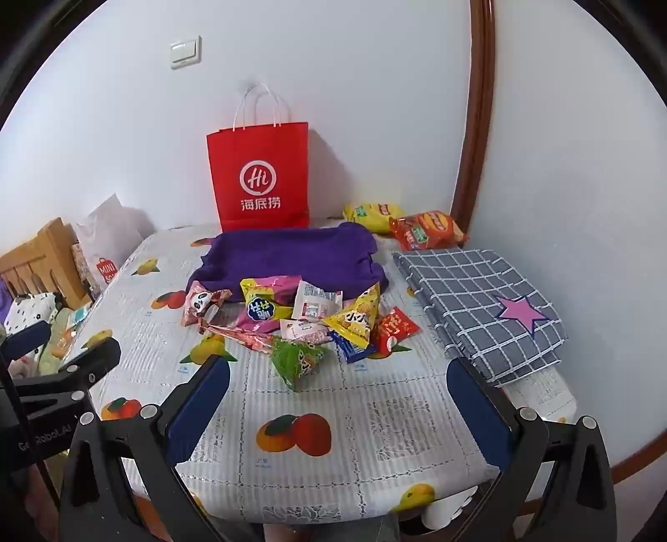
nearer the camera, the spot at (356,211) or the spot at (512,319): spot at (512,319)
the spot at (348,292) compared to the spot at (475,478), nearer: spot at (475,478)
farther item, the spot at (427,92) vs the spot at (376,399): spot at (427,92)
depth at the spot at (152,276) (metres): 0.469
